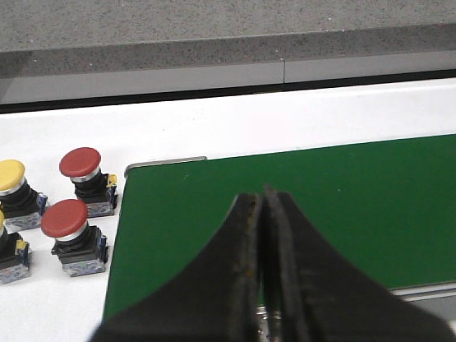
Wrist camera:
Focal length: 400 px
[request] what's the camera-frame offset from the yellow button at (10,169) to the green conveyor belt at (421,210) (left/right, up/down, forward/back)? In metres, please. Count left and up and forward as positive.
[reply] [-0.374, -0.031, -0.041]
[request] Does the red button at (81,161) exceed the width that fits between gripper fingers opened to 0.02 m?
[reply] Yes.
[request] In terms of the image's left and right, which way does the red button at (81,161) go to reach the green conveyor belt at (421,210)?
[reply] right
